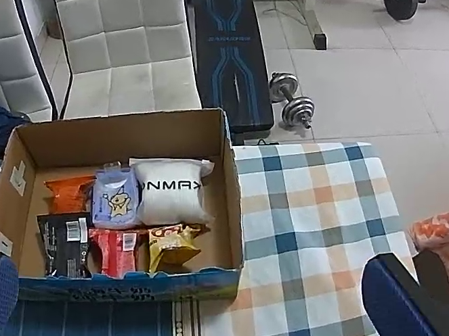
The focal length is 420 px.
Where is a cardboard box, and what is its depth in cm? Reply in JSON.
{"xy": [43, 151], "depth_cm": 66.7}
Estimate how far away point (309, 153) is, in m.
0.684
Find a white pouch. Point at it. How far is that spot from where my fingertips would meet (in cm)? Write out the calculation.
Where the fingertips would meet: at (191, 250), depth ≈ 12.9 cm
White pouch: at (170, 197), depth ≈ 58.4 cm
Ahead = object depth - fingertip depth = 58.4 - 12.9 = 45.5 cm
Right of the fingertips ≈ -2.5 cm
Down from the fingertips ≈ 5.1 cm
Straight-line distance = sqrt(ahead^2 + right^2 + down^2) = sqrt(45.5^2 + (-2.5)^2 + 5.1^2) = 45.9 cm
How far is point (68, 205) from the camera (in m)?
0.603
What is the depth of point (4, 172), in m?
0.583
